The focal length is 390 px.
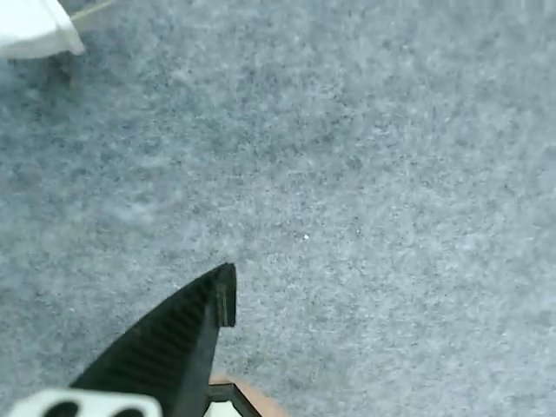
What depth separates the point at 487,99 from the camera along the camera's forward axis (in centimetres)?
15.0

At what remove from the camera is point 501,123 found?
6.03 inches

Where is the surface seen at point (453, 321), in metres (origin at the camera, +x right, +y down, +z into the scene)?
(0.082, 0.053, 0.179)

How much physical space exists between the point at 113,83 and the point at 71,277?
8.2 cm

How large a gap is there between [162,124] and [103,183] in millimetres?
33

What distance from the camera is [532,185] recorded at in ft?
0.528

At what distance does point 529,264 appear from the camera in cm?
17.2

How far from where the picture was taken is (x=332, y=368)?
7.24 inches

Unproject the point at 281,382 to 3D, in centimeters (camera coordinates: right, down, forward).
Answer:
(0.5, 8.3, 18.6)

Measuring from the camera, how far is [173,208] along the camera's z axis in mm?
158

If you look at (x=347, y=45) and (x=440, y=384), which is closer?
(x=347, y=45)

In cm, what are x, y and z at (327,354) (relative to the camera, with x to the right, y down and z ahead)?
(2.5, 6.8, 18.1)

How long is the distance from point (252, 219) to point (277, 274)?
2.7 centimetres

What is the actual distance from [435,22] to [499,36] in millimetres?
24

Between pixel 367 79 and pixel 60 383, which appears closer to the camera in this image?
pixel 367 79

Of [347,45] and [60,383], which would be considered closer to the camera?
[347,45]

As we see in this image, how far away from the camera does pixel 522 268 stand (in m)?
0.172

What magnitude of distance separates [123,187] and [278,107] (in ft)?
0.223

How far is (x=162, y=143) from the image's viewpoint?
0.150m

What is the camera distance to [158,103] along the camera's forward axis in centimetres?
14.6

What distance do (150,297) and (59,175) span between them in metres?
0.062
